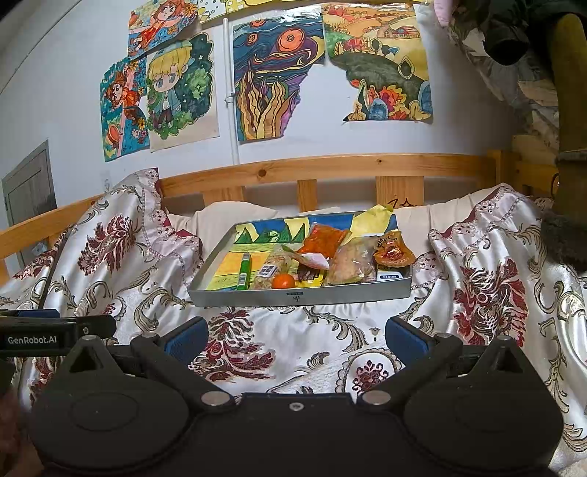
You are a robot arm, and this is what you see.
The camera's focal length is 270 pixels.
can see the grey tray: yes
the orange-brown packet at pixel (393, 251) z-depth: 413 mm
